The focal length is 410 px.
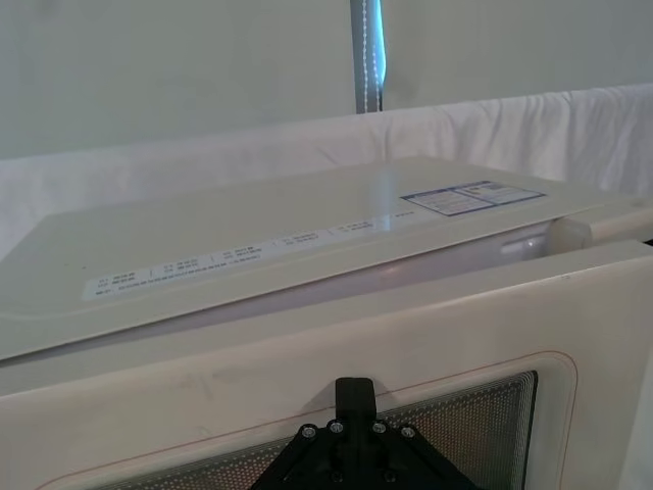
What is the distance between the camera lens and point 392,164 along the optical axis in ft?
1.644

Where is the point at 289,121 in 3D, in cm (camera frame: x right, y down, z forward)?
(-7.5, -23.2, 75.8)

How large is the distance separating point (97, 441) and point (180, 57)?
0.662 m

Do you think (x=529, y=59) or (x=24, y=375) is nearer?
(x=24, y=375)

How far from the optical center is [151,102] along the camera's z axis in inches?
26.58

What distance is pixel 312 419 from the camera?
17.6cm

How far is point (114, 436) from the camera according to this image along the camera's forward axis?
161 mm

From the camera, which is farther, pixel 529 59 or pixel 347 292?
pixel 529 59

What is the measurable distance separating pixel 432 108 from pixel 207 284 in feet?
1.631

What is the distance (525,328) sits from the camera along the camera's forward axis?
189mm

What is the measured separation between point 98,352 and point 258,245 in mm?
115

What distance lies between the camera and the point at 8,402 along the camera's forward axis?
5.97 inches

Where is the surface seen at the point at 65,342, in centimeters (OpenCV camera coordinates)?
(-11.4, 4.2, 17.4)

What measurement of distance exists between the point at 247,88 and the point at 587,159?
62.8cm

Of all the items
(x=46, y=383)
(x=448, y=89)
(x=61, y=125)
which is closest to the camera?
(x=46, y=383)

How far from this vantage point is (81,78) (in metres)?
0.633

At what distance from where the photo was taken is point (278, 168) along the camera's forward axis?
0.528 m

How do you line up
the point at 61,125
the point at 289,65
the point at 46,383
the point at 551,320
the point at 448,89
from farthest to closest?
the point at 448,89
the point at 289,65
the point at 61,125
the point at 551,320
the point at 46,383

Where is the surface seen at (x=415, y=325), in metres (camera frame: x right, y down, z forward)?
(0.038, 0.035, 0.177)

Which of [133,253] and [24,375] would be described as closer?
[24,375]

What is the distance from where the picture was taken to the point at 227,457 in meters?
0.173

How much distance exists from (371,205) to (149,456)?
9.02 inches

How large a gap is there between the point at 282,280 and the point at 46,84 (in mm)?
644
